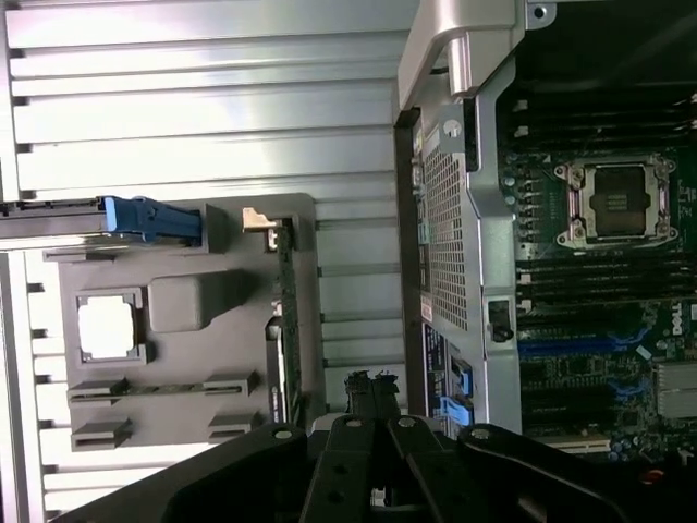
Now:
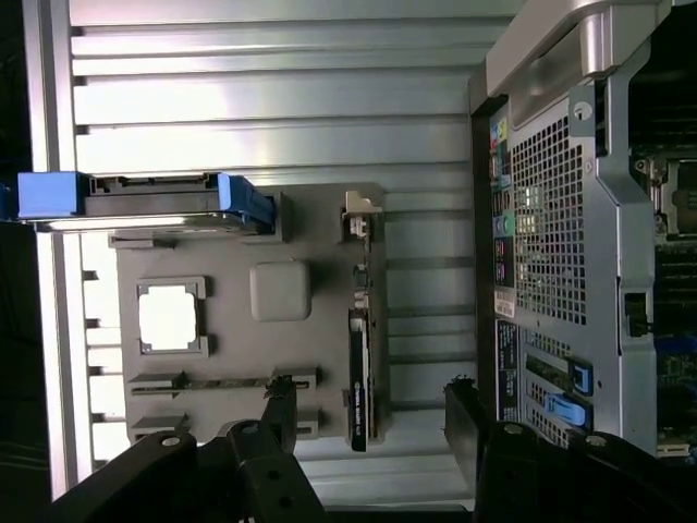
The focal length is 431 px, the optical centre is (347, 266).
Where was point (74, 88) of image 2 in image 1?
[14, 108]
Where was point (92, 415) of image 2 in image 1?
[39, 422]
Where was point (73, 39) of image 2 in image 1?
[12, 61]
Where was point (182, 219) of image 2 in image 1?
[82, 239]
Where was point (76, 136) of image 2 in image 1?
[18, 154]
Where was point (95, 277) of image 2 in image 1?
[41, 289]
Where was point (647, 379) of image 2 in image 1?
[511, 382]
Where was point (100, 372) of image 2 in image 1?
[48, 380]
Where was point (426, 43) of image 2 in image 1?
[352, 57]
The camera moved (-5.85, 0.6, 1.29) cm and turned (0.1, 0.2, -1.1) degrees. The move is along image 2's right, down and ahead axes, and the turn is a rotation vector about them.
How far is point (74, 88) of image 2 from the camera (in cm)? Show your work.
Match in image 1: (14, 108)
Lens distortion: small
Without the rotation = (14, 108) rotated by (-0.1, -0.2, 1.1) degrees = (15, 102)
Disparity in x = 15 - 74 = -59 px
Pixels from centre = 15 - 347 = -332 px
Depth = (focal length * move right - pixels from centre * move ahead) / disparity = (431 * (-5.85) - (-332) * 1.29) / (-59) = (-2521.35 - (-428.28)) / (-59) = -2093.07 / (-59) = 35.5 cm
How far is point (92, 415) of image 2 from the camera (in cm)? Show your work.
Match in image 1: (39, 422)
Lens distortion: small
Without the rotation = (39, 422) rotated by (-0.1, -0.2, 1.1) degrees = (34, 417)
Disparity in x = 34 - 92 = -58 px
Pixels from centre = 34 - 347 = -313 px
Depth = (focal length * move right - pixels from centre * move ahead) / disparity = (431 * (-5.85) - (-313) * 1.29) / (-58) = (-2521.35 - (-403.77)) / (-58) = -2117.58 / (-58) = 36.5 cm
